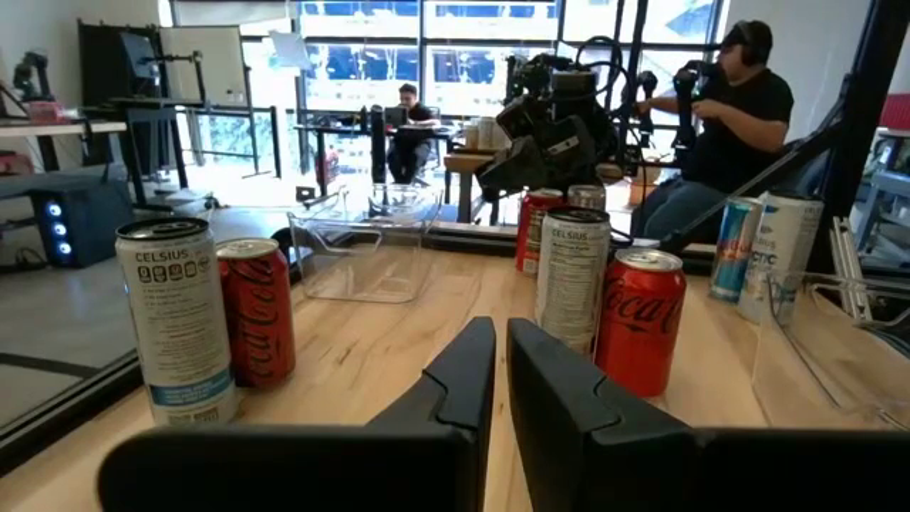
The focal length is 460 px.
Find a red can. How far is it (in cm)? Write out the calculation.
Position in the image: (646, 279)
Edge pixels: (602, 315), (677, 328)
Apparent span = sqrt((677 - 602)^2 + (328 - 315)^2) = 76 px
True span: about 6.0 cm
Distance from the camera = focal length * true span / apparent span = 460 * 6.0 / 76 = 36.3 cm
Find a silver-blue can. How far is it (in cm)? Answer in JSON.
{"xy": [744, 206], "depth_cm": 56.4}
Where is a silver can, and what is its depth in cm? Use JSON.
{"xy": [165, 246], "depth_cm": 28.9}
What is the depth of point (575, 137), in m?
0.520
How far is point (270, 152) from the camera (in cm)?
391.3
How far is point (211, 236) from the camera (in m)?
0.316
